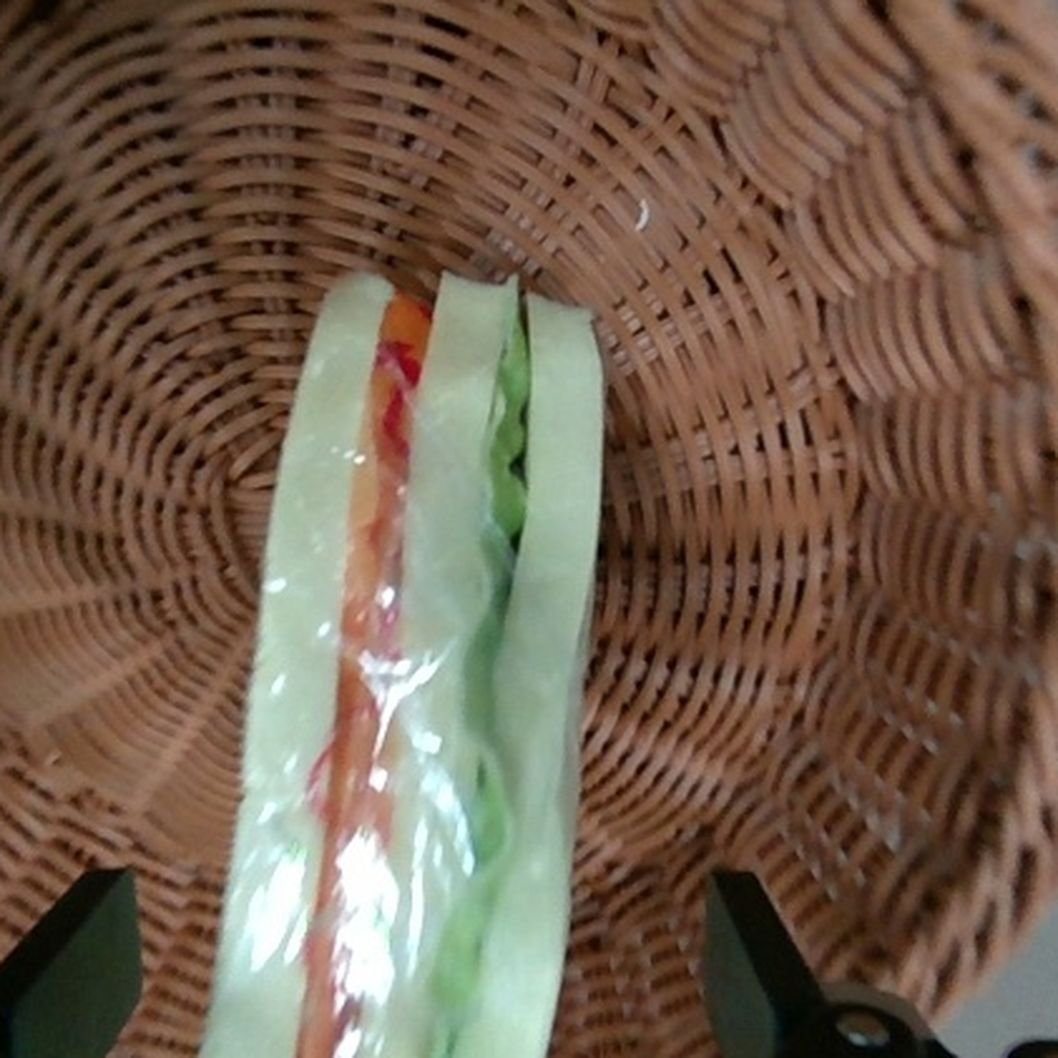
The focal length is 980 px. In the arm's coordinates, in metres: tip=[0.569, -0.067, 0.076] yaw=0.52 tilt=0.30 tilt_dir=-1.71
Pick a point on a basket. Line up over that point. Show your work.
Basket: pixel (28, 214)
Spot straight below the gripper: (429, 885)
Error right in the image ≈ -0.093 m
Error up in the image ≈ 0.103 m
Image right, in the arm's axes = (cos(yaw), sin(yaw)) = (cos(0.52), sin(0.52)) = (0.868, 0.497)
Image up, in the arm's axes = (-sin(yaw), cos(yaw)) = (-0.497, 0.868)
Move = error right * image right + error up * image up = -0.093 * (0.868, 0.497) + 0.103 * (-0.497, 0.868) = (-0.132, 0.043) m
New position = tip + move = (0.569, -0.067) + (-0.132, 0.043) = (0.437, -0.024) m
Length of the move = sqrt((-0.132)^2 + 0.043^2) = 0.139 m
Lined up before moving (within 0.02 m)? 0.139 >= 0.02, so no
